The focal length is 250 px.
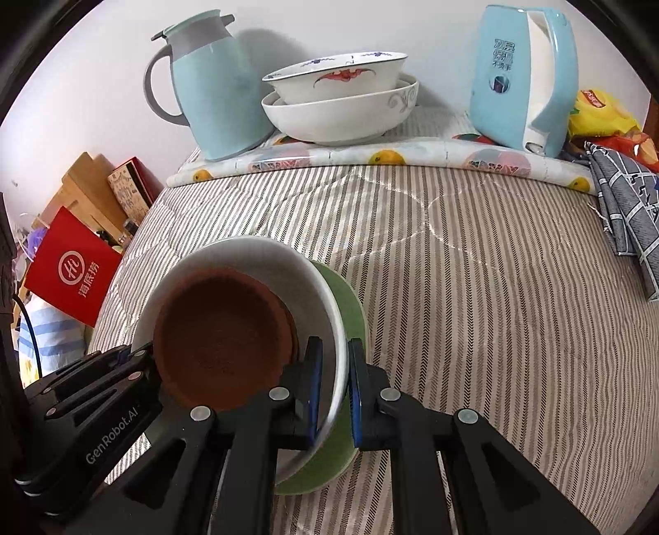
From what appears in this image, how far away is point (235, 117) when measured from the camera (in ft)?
0.913

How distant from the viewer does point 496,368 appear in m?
0.138

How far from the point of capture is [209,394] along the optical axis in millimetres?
102

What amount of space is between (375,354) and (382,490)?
0.305 ft

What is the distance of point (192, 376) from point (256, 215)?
0.611 feet

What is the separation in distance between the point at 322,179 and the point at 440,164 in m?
0.128

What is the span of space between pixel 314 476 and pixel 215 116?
397mm

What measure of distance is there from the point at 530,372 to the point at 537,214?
6.22 inches

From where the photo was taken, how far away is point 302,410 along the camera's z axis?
7.2cm

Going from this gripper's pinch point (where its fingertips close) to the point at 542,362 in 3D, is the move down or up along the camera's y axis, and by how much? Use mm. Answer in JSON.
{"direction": "down", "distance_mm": 22}

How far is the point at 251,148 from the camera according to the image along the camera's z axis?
323mm

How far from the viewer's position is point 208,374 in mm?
109

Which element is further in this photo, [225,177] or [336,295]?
[225,177]

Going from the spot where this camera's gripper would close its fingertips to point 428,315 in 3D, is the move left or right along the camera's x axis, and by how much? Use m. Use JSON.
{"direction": "right", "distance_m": 0.063}

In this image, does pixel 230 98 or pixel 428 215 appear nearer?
pixel 428 215

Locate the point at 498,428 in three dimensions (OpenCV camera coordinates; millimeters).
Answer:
(105, 95, 118)

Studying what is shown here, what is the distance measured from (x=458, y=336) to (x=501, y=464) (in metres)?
0.118

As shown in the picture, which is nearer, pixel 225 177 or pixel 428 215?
pixel 428 215

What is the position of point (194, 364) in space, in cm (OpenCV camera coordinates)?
(-7.1, 4.2, 10.8)

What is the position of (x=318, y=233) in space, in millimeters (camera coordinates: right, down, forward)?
(-14, -41, 220)

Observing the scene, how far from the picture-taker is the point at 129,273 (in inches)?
10.11

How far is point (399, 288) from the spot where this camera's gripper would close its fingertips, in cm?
7.5

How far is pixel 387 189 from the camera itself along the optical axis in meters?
0.232

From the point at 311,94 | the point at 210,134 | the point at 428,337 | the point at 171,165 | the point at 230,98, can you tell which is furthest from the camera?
the point at 171,165

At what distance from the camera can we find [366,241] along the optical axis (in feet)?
0.677

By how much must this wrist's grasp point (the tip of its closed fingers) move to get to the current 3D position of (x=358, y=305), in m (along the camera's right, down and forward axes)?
(0.011, -0.023, 0.007)

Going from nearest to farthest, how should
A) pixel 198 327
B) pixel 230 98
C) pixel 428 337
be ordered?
pixel 198 327 < pixel 428 337 < pixel 230 98
